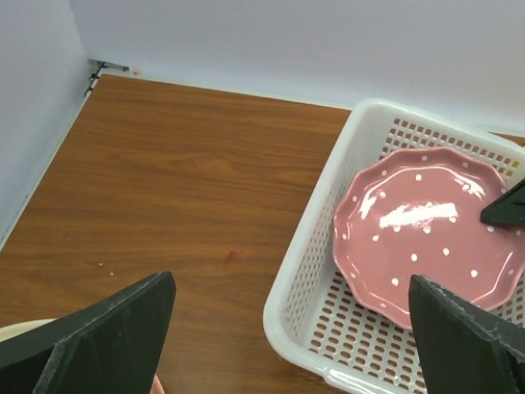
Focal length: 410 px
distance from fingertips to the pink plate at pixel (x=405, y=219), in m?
0.309m
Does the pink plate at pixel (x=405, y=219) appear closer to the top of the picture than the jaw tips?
yes
